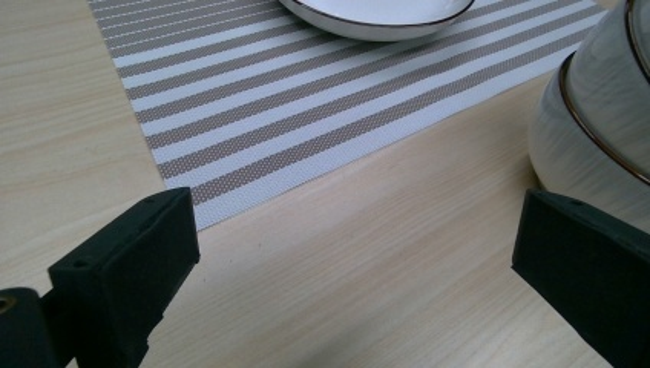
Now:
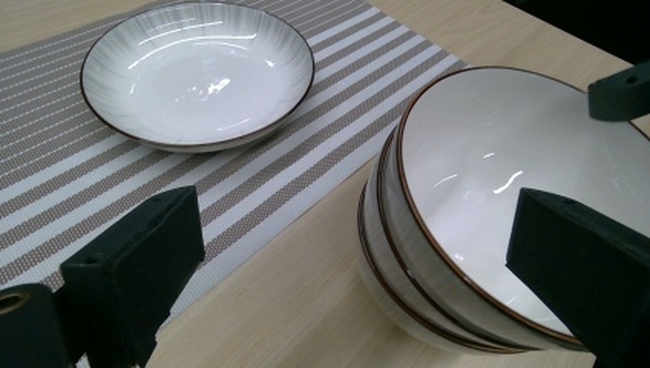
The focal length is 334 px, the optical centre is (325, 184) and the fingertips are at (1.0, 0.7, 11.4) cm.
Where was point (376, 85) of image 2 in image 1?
[525, 23]
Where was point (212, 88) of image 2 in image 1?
out of view
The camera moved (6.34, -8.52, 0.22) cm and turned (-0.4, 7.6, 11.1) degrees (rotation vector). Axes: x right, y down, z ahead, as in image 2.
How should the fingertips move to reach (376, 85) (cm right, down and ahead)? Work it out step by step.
Match in image 1: (525, 23)
Lens distortion: small
Corrected for the turn = (525, 23) rotated by (0.4, -7.6, -11.1) degrees = (438, 1)
Shift in y = 1 − 85 = -84 px
Pixels from centre = 1 − 184 = -183 px
Depth = (focal length × move down − pixels from centre × move ahead) ÷ shift = (334 × (-8.52) − (-183) × 0.22) ÷ (-84) = (-2845.68 − (-40.26)) ÷ (-84) = -2805.42 ÷ (-84) = 33.4 cm
Right of the camera = (x − centre x) × depth ÷ focal length = (376 − 325) × 33.4 ÷ 334 = 5.1 cm
Down from the camera = (y − centre y) × depth ÷ focal length = (85 − 184) × 33.4 ÷ 334 = -9.9 cm
Offset = (right, down, depth) − fingertips = (5.1, -9.9, 33.4) − (1.0, 0.7, 11.4) = (4.1, -10.6, 22.0) cm
Would the fingertips close on that exact spot? no
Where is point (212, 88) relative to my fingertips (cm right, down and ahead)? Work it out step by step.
Match in image 1: out of view, so can't triangulate
Estimated depth ≈ 29.0 cm
Right of the camera = (x − centre x) × depth ÷ focal length = (212 − 325) × 29.0 ÷ 334 = -9.8 cm
Down from the camera = (y − centre y) × depth ÷ focal length = (88 − 184) × 29.0 ÷ 334 = -8.3 cm
Offset = (right, down, depth) − fingertips = (-9.8, -8.3, 29.0) − (1.0, 0.7, 11.4) = (-10.8, -9.0, 17.6) cm
Would the fingertips close on that exact spot? no
